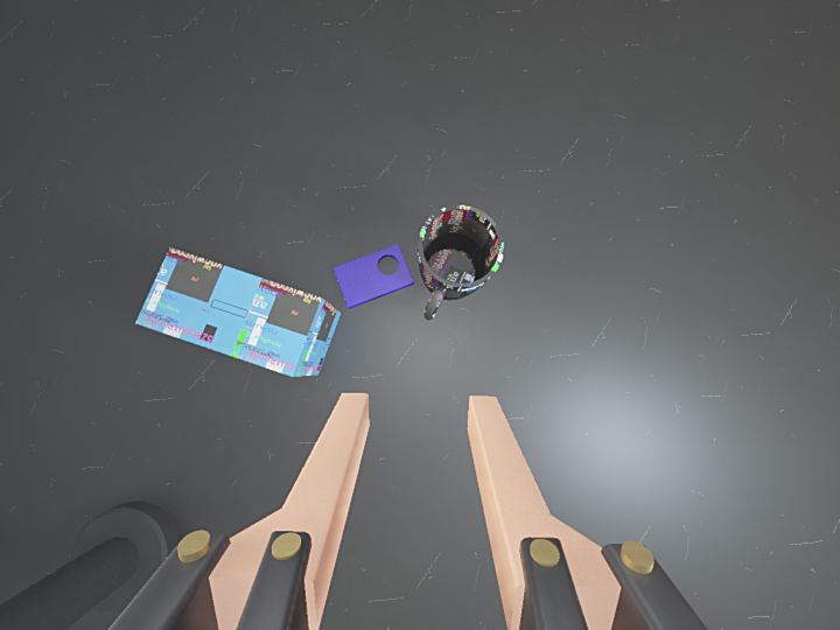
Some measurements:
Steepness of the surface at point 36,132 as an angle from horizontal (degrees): 0
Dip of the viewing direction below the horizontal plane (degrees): 81
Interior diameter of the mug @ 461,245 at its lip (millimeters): 66
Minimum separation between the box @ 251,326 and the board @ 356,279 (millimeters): 10
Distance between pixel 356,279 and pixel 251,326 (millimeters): 123
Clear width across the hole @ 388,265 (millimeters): 24
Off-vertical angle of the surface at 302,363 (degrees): 1
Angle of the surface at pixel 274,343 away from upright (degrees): 90
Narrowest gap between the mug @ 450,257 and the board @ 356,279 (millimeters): 9
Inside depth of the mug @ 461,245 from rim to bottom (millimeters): 90
